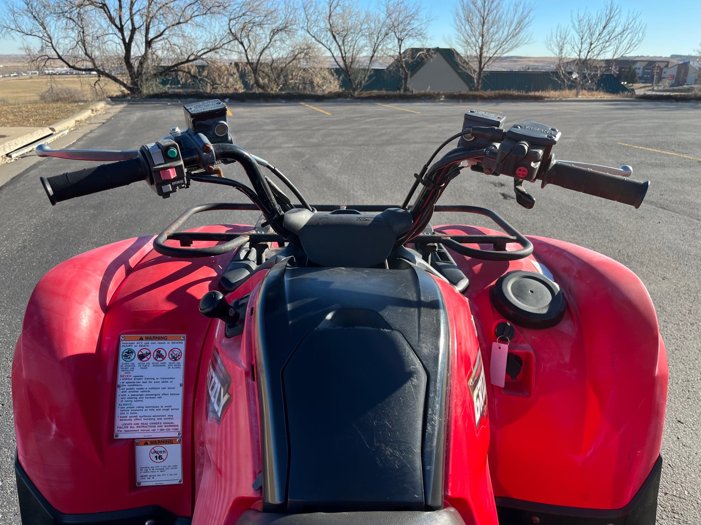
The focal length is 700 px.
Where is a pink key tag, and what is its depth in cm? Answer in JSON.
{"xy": [498, 362], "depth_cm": 88.7}
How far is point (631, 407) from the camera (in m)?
0.867
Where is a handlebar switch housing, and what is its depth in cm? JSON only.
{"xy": [524, 151], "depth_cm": 81.4}
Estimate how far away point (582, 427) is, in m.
0.876
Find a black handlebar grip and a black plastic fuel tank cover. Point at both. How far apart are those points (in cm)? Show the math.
Black handlebar grip: pixel (596, 183), depth ≈ 84.9 cm
Black plastic fuel tank cover: pixel (528, 299), depth ≈ 95.0 cm
Difference across the image ≈ 15.7 cm
Depth difference = 95.0 − 84.9 = 10.1 cm
Total distance = √(difference across the image² + depth difference²) = √(15.7² + 10.1²) = 18.7 cm
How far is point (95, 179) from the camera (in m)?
0.808
